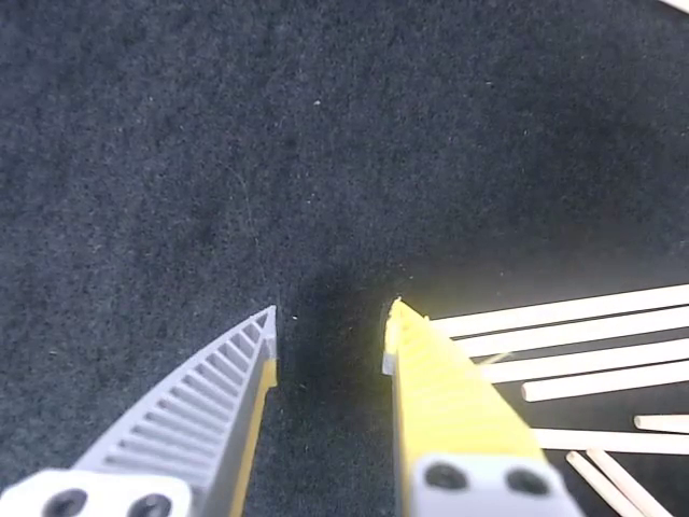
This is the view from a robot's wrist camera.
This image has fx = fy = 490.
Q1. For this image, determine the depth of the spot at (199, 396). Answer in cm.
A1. It's 9.5 cm away.

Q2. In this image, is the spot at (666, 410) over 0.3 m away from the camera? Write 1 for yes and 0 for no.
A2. 0

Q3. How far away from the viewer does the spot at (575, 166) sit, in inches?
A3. 5.8 in from the camera.

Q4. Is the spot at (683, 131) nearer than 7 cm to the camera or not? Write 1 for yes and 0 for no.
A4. 0

